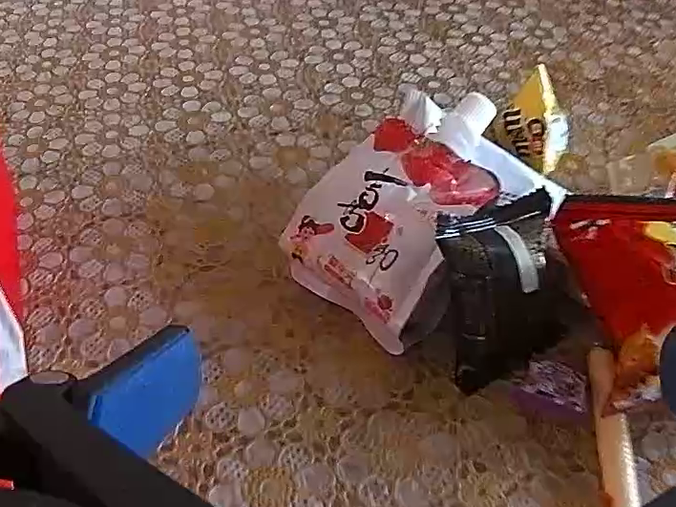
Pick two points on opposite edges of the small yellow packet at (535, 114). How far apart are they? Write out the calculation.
True size ≈ 3.8 cm
Edge pixels: (511, 97), (568, 139)
Apparent size = √((568 − 511)² + (139 − 97)²) = 71 px
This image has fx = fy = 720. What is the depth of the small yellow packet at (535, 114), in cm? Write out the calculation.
Distance from the camera = focal length × true size ÷ apparent size = 720 × 3.8 ÷ 71 = 38.5 cm
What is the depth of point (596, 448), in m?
0.257
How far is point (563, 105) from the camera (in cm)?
43.8
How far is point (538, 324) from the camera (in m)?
0.278
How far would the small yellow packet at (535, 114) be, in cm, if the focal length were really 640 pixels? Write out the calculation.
Distance from the camera = focal length × true size ÷ apparent size = 640 × 3.8 ÷ 71 = 34.3 cm
